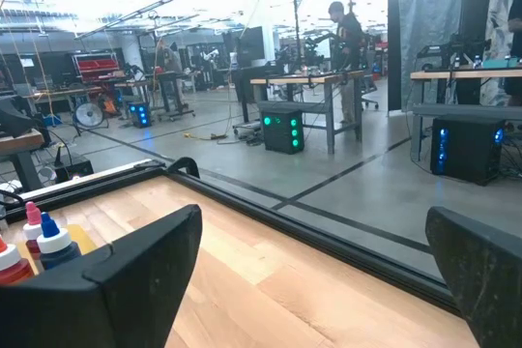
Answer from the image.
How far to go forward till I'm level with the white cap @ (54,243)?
roughly 178 mm
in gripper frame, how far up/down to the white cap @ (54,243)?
124 mm down
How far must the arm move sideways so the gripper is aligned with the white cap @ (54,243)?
251 mm left
